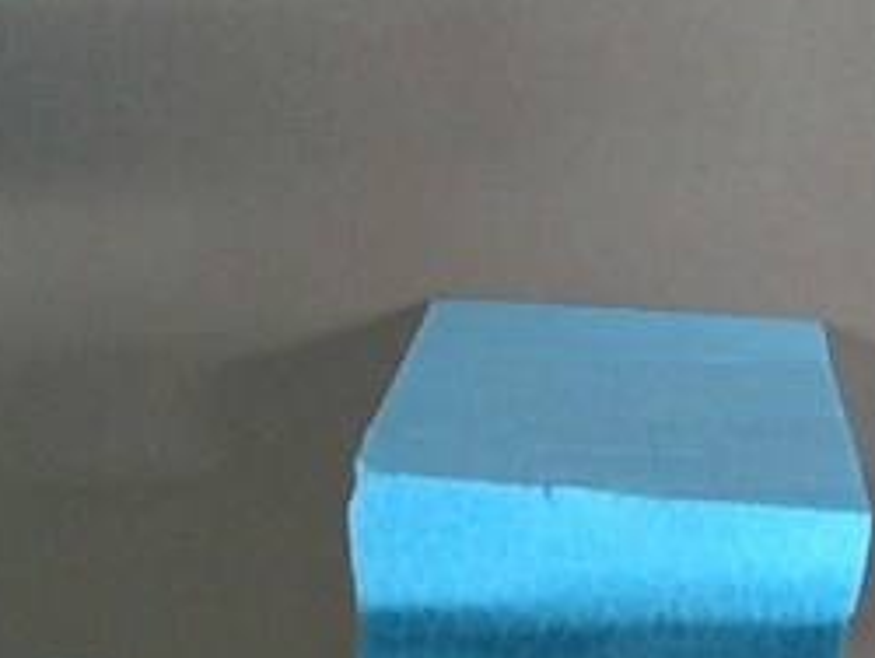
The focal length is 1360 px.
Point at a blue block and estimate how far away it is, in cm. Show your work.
Location: (610, 509)
Endpoints: (357, 596), (842, 637)
Size in the image = sqrt((842 - 357)^2 + (637 - 596)^2) = 487 px
True size ≈ 5.3 cm
Depth = focal length * true size / size in the image = 1360 * 5.3 / 487 = 14.8 cm
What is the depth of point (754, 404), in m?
0.171
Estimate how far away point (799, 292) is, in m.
0.204
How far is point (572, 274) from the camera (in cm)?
20.5
